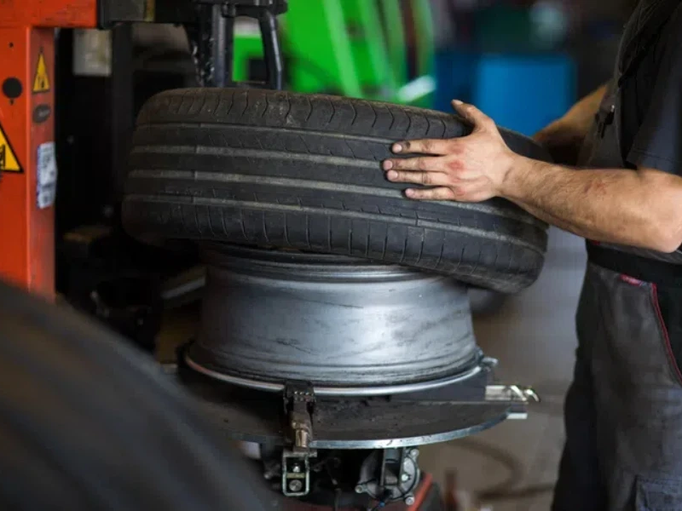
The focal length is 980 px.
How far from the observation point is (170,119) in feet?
4.98

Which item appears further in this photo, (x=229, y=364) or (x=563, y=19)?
(x=563, y=19)

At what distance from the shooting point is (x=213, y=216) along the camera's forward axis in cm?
146

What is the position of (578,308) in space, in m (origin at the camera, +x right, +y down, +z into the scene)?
(0.49, 0.11, 2.01)

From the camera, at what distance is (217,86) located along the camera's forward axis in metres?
1.95

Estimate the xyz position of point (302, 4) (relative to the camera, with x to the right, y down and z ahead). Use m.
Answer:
(-0.24, -1.54, 6.00)

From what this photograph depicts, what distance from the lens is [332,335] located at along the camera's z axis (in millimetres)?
1598

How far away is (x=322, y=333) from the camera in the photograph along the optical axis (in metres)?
1.60

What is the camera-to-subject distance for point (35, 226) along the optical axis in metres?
1.82

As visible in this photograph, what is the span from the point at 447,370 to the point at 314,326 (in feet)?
0.88

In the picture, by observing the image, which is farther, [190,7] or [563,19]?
[563,19]

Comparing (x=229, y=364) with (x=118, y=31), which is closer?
(x=229, y=364)

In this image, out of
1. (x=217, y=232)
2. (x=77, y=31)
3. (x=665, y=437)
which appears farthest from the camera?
(x=77, y=31)

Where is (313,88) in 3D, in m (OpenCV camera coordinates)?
(-0.17, -1.03, 6.00)

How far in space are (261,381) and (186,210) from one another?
0.32 metres

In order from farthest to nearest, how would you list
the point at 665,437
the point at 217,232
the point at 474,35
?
the point at 474,35 > the point at 665,437 > the point at 217,232

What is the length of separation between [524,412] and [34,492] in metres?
1.20

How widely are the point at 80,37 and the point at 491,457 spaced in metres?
2.00

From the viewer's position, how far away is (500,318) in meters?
5.04

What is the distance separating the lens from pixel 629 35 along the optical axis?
1.80 metres

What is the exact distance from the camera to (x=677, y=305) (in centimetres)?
171

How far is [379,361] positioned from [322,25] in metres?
4.76

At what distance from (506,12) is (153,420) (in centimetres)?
820
